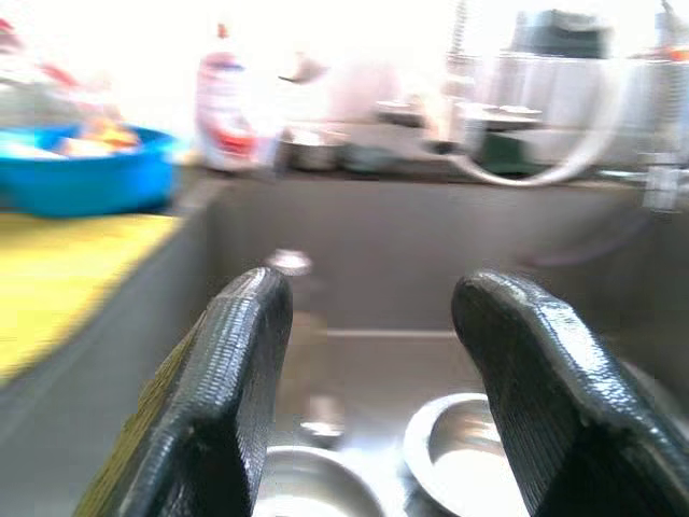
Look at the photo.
**Estimate the distance between the camera and the surface at (116,103). I need it in cm.**
48.0 centimeters

**is the surface at (581,38) closer than 30 centimeters to the camera
True or false?**
False

**Estimate the extra distance from the camera to the surface at (624,111) compared with the surface at (562,310). I need it in cm.**
42.8 centimeters

**I want to know how far the surface at (534,206) is from the camera. I need it in cm.**
51.1 centimeters

**Is the surface at (355,493) in excess of 90 centimeters from the lens? True or false?**
False

**Estimate, in the real 3D scene, the distance from the surface at (614,152) to the surface at (562,310). I need it in cm.**
56.0 centimeters

